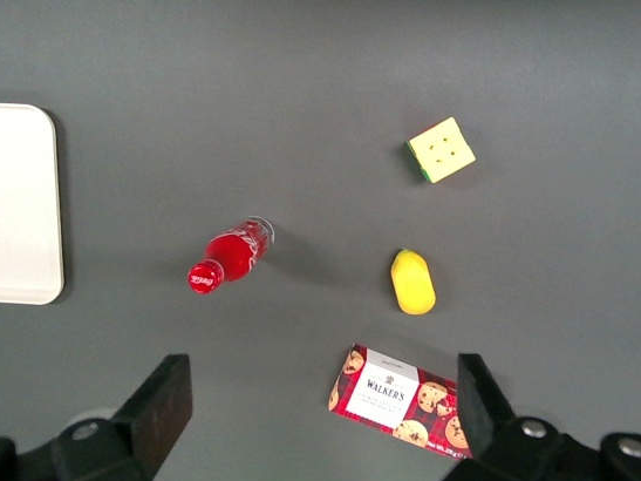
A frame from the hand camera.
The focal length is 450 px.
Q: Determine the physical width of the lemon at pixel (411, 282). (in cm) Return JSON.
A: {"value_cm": 4.7}
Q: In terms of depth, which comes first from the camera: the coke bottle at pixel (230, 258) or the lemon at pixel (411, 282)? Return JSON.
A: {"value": "coke bottle"}
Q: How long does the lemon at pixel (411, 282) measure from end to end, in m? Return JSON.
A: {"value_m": 0.083}
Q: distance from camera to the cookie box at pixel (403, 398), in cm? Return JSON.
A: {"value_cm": 58.0}
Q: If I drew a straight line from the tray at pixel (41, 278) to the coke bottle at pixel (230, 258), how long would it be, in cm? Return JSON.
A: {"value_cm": 33.5}
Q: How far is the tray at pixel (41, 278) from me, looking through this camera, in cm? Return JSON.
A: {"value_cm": 61.3}
